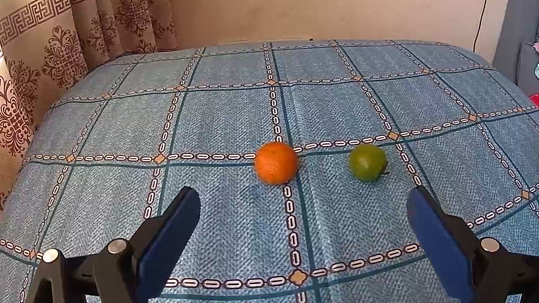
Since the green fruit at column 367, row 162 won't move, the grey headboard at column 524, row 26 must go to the left in the image to meet it.
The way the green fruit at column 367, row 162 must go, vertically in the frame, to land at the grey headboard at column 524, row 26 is up.
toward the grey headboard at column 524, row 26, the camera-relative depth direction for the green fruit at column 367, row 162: farther
